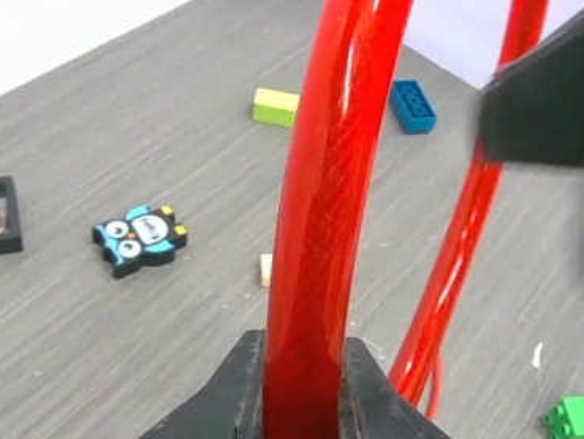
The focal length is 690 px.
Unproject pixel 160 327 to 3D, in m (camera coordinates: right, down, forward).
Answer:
(-0.104, 0.086, 0.544)

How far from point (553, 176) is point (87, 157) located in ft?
1.581

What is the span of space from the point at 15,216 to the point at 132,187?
106mm

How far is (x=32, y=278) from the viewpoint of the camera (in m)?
0.554

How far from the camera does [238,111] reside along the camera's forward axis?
0.725m

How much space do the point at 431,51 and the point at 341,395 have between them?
79.6 cm

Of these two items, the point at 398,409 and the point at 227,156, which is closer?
the point at 398,409

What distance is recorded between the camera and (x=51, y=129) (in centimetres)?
66.6

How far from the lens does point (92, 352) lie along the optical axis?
1.708 ft

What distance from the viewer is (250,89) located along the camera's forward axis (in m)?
0.751

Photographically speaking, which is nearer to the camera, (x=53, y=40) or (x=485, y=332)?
(x=485, y=332)

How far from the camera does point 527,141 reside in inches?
4.49

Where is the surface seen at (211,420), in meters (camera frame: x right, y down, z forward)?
(-0.011, 0.027, 0.091)

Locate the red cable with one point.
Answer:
(337, 119)

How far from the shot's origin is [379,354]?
55.8 centimetres

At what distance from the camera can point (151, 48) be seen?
0.768 m

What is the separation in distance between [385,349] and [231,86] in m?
0.344

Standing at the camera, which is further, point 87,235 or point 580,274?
point 580,274
